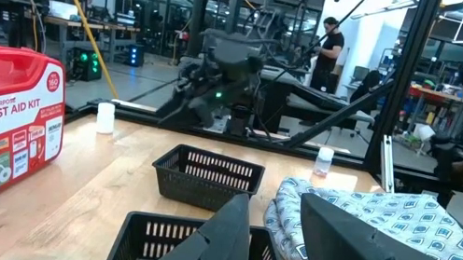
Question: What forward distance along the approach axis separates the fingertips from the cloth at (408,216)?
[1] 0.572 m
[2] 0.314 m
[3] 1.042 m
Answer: [2]

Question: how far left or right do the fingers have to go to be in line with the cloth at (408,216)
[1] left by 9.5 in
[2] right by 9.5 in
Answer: [2]

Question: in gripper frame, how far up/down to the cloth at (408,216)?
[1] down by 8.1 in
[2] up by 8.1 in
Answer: [1]

